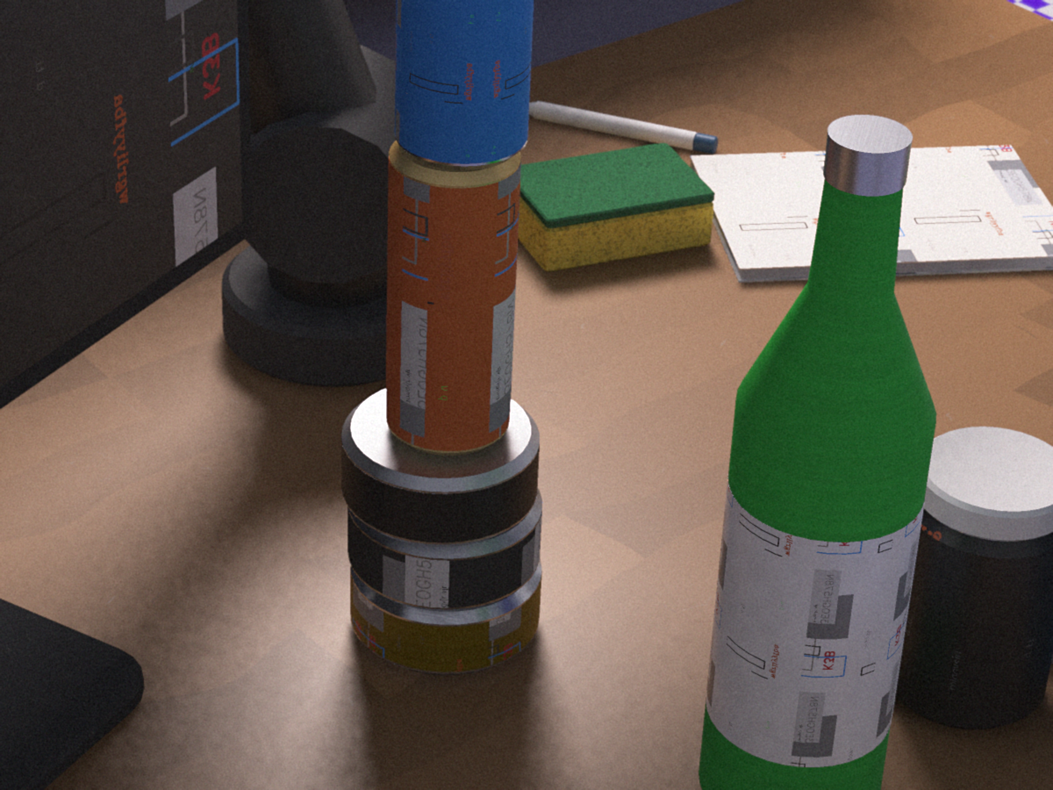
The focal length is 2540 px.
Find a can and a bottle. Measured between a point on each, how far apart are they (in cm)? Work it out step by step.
Can: at (437, 484), depth: about 105.3 cm
Bottle: at (823, 502), depth: about 94.1 cm
Difference across the image: about 14.7 cm
Depth difference = 105.3 - 94.1 = 11.2 cm
Straight-line distance = sqrt(difference across the image^2 + depth difference^2) = sqrt(14.7^2 + 11.2^2) = 18.5 cm
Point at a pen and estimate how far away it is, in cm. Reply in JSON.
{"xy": [624, 126], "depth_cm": 155.1}
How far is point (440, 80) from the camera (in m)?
0.97
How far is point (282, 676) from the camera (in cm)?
110.7
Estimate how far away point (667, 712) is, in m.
1.10
